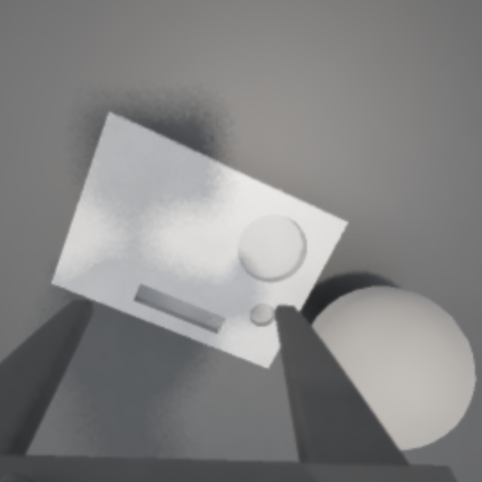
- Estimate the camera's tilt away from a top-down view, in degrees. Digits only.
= 13
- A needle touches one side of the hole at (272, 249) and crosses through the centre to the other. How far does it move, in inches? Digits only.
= 1
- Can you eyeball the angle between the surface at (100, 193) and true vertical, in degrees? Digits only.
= 90
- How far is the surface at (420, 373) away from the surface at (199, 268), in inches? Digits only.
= 4
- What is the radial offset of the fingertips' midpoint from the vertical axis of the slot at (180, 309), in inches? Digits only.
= 1
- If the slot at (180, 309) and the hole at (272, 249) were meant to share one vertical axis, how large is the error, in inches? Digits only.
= 2
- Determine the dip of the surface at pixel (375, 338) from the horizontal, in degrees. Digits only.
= 52
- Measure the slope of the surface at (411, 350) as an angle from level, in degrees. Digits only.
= 38
